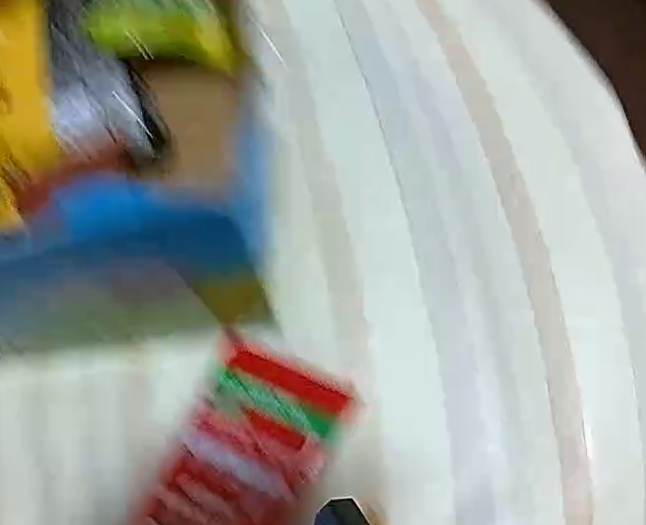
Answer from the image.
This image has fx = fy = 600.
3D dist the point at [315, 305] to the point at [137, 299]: 8 centimeters
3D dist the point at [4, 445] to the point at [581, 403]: 27 centimeters
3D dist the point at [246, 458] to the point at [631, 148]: 25 centimeters
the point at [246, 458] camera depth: 23 centimeters
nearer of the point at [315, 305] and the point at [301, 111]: the point at [315, 305]
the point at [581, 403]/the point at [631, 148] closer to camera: the point at [581, 403]
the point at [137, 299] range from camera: 20 centimeters
